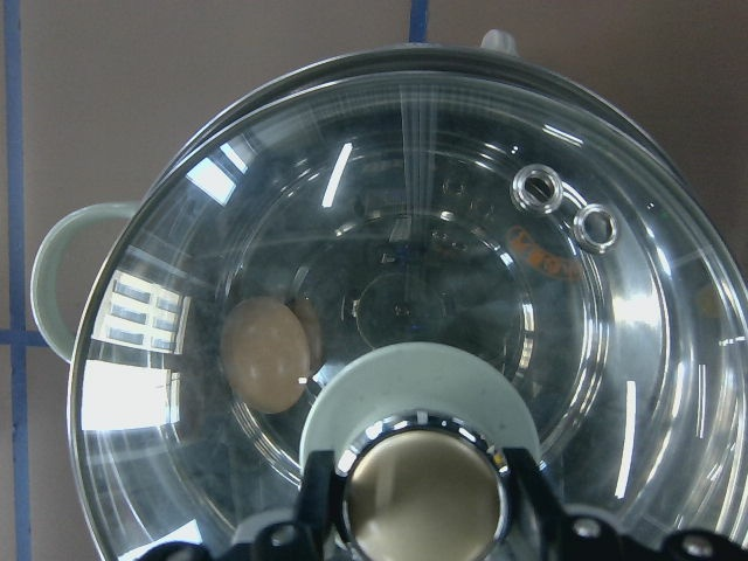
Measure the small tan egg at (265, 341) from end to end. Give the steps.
Actual size ≈ 5.6 cm
Edge pixels: (265, 297), (265, 411)
Size in pixels = 411 − 297 = 114 px
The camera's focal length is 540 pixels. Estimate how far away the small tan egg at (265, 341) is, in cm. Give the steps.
Depth = focal length × actual size / size in pixels = 540 × 5.6 / 114 = 26.5 cm
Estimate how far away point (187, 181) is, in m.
0.198
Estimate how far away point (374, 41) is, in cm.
31.4
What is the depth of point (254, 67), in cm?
31.8
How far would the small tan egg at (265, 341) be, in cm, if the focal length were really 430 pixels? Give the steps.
Depth = focal length × actual size / size in pixels = 430 × 5.6 / 114 = 21.1 cm
